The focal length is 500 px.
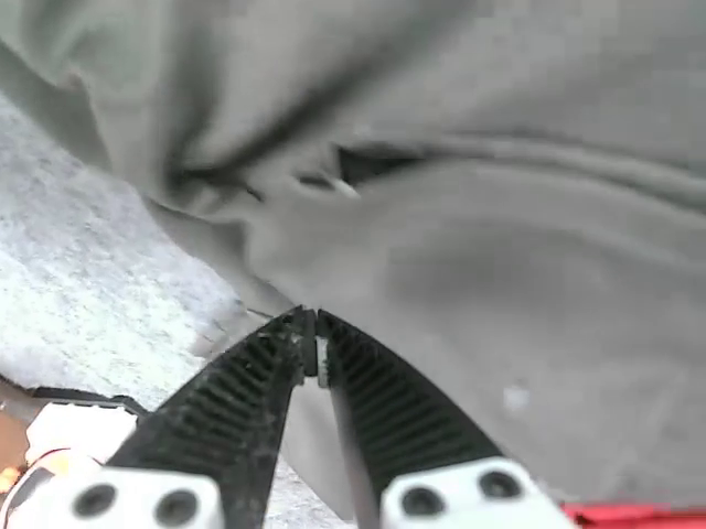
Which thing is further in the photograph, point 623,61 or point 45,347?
point 45,347

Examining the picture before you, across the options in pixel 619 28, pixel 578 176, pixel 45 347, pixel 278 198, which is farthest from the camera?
pixel 45 347

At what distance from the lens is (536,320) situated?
15.1 centimetres

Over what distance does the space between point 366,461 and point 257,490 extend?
22 mm

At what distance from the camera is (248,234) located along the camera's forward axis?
153 mm

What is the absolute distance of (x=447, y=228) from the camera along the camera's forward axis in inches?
5.33

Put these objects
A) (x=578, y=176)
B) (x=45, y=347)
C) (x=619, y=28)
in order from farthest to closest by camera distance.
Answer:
(x=45, y=347), (x=578, y=176), (x=619, y=28)

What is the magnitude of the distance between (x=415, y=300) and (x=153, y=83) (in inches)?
3.71

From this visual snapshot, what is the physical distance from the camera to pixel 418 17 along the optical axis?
10.4cm

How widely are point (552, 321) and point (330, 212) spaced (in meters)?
0.074

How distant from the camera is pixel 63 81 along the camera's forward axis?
135mm

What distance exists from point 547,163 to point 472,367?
79 millimetres

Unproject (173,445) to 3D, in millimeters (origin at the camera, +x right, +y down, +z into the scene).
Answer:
(-29, 32, 85)

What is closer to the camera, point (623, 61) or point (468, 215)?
point (623, 61)

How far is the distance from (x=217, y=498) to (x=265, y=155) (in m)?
0.089

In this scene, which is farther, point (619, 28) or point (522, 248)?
point (522, 248)

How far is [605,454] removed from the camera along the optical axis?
7.45 inches

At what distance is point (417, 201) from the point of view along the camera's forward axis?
13.2 centimetres

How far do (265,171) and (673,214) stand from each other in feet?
0.337

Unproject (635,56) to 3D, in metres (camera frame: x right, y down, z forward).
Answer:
(0.057, -0.040, 0.099)

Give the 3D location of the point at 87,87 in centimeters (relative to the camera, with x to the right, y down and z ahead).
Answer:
(-6.9, -4.6, 13.5)

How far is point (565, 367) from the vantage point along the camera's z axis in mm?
161

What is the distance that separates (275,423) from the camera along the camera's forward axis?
0.335 ft
